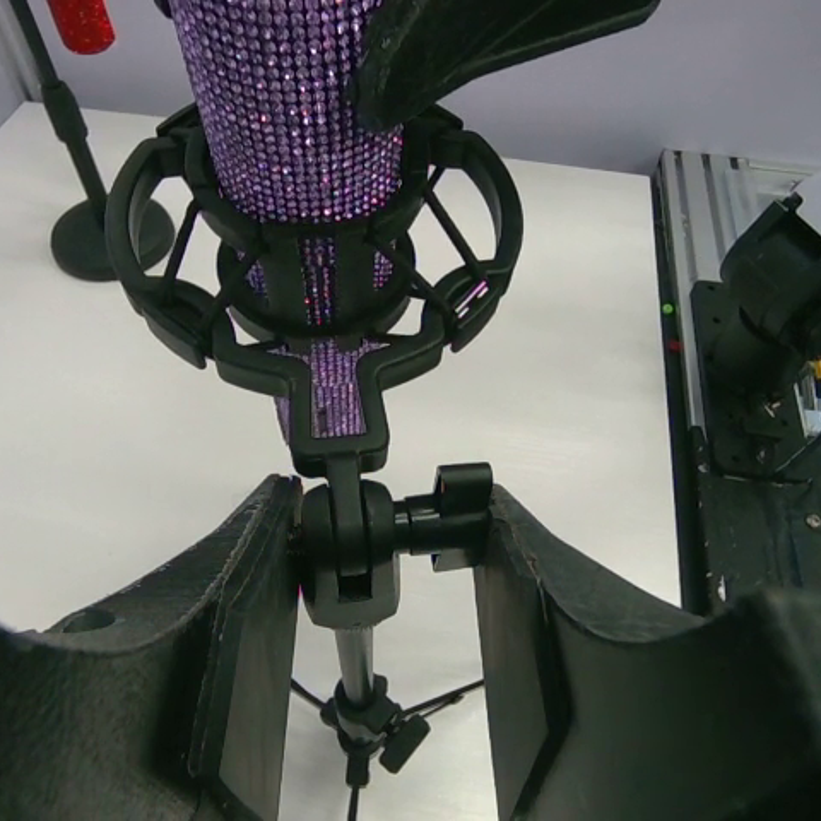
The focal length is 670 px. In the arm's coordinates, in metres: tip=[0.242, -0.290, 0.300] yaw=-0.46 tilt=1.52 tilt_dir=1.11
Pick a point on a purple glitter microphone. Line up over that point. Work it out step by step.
Purple glitter microphone: pixel (272, 64)
Spot straight below the gripper: (386, 496)
Error right in the image ≈ -0.018 m
Error up in the image ≈ 0.036 m
Image right, in the arm's axes = (cos(yaw), sin(yaw)) = (cos(-0.46), sin(-0.46)) = (0.896, -0.444)
Image up, in the arm's axes = (-sin(yaw), cos(yaw)) = (0.444, 0.896)
Move = error right × image right + error up × image up = -0.018 × (0.896, -0.444) + 0.036 × (0.444, 0.896) = (0.000, 0.040) m
Goal = tip + move = (0.242, -0.290) + (0.000, 0.040) = (0.242, -0.250) m
Distance to move = √(0.000² + 0.040²) = 0.040 m
Lined up already (within 0.02 m)? 0.040 ≥ 0.02, so no
